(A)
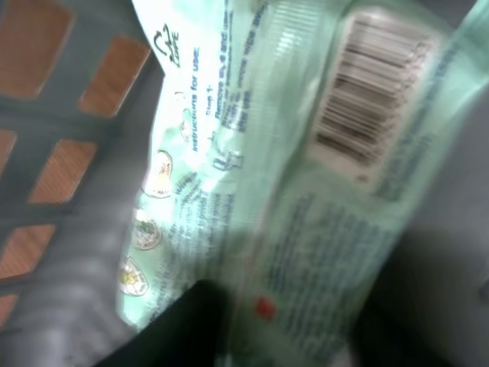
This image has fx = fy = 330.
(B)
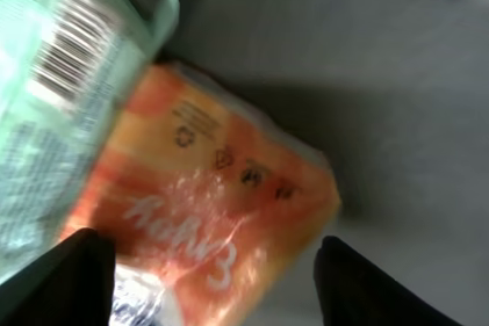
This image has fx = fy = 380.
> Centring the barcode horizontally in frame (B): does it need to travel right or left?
right
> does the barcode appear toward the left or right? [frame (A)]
right
